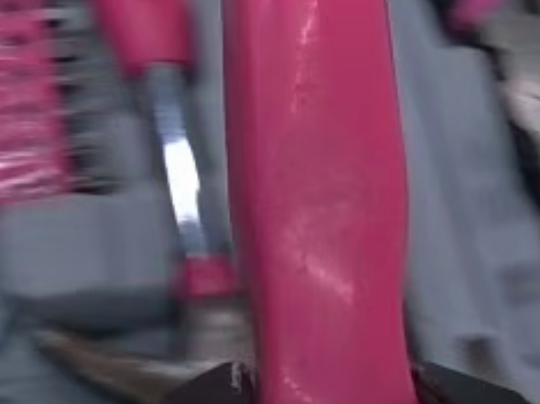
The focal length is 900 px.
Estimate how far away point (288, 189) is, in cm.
9.7
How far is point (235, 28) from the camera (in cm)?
10.4
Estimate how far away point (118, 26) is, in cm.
18.6
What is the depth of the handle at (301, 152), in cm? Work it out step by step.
Actual size ≈ 1.9 cm
Edge pixels: (230, 158), (402, 145)
Apparent size = √((402 - 230)² + (158 - 145)²) = 172 px
Distance = focal length · actual size / apparent size = 900 · 1.9 / 172 = 9.9 cm
